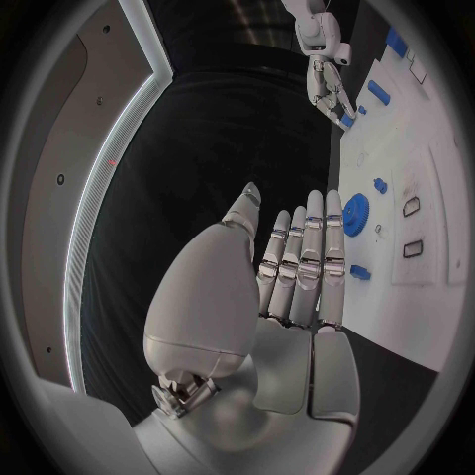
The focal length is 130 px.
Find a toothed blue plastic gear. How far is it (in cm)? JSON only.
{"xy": [356, 210], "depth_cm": 16.1}
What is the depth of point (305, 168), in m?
0.68
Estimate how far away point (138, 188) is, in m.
0.76
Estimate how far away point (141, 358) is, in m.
0.57
